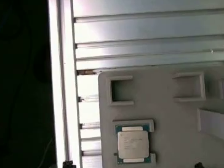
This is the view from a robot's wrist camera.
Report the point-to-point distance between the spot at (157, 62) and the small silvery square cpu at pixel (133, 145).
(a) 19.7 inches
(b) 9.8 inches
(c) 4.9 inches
(c)
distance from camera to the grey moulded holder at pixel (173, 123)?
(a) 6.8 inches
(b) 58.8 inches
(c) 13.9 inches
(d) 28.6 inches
(c)
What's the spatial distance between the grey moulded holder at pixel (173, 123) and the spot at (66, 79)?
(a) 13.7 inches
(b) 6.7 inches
(b)
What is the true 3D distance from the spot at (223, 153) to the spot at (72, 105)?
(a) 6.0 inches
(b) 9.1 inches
(b)
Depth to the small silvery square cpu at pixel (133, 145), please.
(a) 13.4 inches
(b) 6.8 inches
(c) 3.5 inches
(a)
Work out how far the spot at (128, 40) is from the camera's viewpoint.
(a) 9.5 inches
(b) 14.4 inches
(b)
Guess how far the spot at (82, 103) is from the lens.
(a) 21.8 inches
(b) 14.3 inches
(b)
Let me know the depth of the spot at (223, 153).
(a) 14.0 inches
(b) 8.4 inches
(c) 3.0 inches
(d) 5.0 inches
(a)
